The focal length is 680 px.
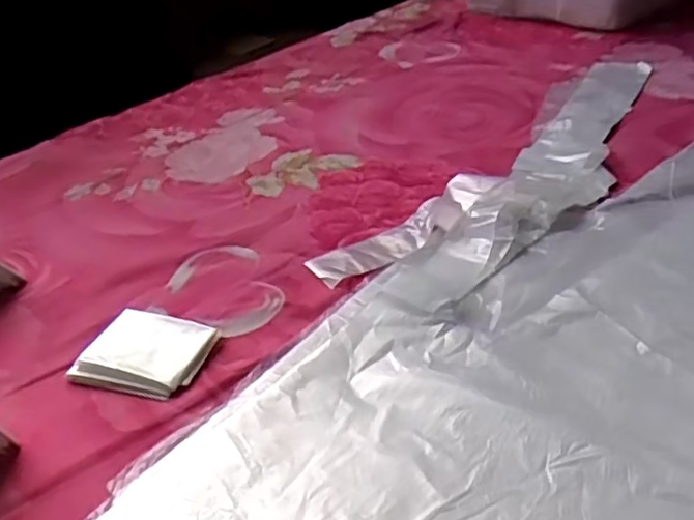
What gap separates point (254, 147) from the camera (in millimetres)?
780

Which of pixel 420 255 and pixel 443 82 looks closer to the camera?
pixel 420 255

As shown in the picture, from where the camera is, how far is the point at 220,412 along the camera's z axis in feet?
1.47

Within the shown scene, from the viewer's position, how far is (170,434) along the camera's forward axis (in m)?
0.44

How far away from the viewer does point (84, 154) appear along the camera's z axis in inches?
31.79

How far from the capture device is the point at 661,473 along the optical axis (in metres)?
0.37

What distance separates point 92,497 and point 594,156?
0.53 m

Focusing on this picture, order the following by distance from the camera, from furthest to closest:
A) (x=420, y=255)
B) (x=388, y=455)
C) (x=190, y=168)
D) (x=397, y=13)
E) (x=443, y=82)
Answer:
(x=397, y=13)
(x=443, y=82)
(x=190, y=168)
(x=420, y=255)
(x=388, y=455)

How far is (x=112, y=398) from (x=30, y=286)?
0.595ft

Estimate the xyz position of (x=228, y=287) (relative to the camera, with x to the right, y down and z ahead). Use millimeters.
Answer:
(-99, 23, 567)

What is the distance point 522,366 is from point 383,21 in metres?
0.82

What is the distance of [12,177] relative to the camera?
2.508ft

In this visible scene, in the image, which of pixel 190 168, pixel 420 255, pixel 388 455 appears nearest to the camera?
pixel 388 455

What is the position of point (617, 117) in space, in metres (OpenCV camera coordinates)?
(0.306, -0.161, 0.766)

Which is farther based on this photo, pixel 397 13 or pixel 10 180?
pixel 397 13

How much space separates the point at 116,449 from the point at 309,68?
665 mm

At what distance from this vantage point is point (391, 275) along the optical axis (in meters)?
0.54

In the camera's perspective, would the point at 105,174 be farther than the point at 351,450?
Yes

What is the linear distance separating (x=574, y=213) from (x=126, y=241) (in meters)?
0.41

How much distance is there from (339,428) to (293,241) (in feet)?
0.72

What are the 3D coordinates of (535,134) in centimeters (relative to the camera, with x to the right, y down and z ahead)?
(20.6, -13.8, 74.3)

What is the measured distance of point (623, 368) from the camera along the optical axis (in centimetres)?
44.2

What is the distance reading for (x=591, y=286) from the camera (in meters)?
0.51
